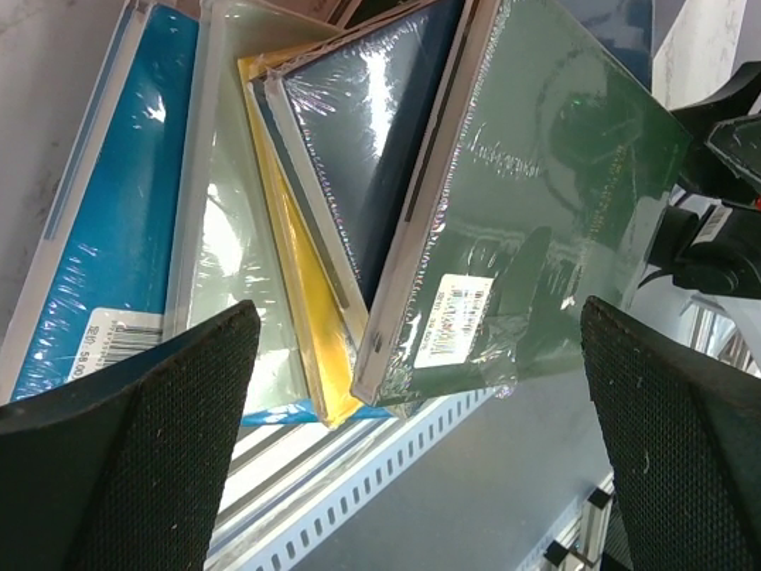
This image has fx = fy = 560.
Scanning the photo from left to right, which object comes up first: the teal book seen at (549, 161) or the yellow book seen at (323, 337)?
The yellow book
If the photo were rotated 90 degrees clockwise, which would be further right: the teal book seen at (549, 161) or the yellow book seen at (323, 337)?
The teal book
If the teal book seen at (549, 161) gets towed away from the middle of the image, which side goes last, right or left?
Left
Which side of the photo, bottom or top, should a crop start from so that the yellow book seen at (323, 337) disappears before the teal book seen at (549, 161)?
Bottom
